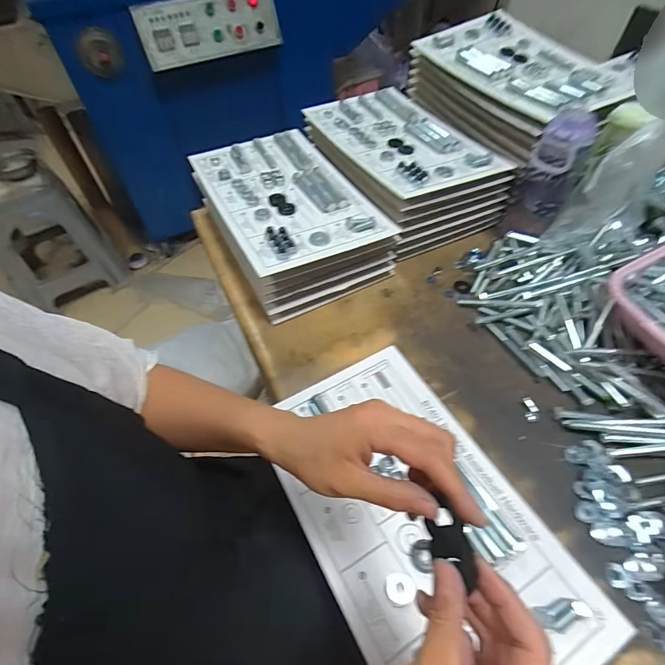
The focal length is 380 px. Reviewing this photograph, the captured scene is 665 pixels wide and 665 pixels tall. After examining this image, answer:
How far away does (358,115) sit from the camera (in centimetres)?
77.3

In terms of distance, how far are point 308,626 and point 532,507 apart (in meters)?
0.27

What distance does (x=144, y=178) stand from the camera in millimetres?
1653

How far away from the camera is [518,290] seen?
0.60 m

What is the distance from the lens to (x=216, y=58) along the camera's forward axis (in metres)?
1.31

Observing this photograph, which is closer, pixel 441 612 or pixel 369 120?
pixel 441 612

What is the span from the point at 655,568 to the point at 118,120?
1.91m

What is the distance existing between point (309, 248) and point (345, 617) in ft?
1.44

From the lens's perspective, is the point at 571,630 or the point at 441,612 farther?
the point at 571,630

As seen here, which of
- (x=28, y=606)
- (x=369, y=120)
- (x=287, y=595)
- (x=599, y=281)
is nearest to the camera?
(x=28, y=606)

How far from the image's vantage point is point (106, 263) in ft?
5.31

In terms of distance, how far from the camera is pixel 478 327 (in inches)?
22.91

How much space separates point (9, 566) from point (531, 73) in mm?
953

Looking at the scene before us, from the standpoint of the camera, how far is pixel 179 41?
124.7 centimetres

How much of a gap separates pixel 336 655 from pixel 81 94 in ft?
6.26

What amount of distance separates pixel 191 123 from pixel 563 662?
5.610 feet

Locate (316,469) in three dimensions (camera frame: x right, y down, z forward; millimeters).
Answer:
(-11, 92, 256)

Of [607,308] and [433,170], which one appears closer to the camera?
[607,308]

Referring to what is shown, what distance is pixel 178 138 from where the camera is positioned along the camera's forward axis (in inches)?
57.62

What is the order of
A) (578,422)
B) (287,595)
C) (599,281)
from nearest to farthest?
(287,595), (578,422), (599,281)

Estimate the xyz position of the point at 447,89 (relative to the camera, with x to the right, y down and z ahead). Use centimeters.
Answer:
(23.0, -48.7, 77.5)

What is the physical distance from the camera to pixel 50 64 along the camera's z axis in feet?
3.90

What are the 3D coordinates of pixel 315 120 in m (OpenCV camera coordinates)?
(-0.035, -0.430, 0.778)
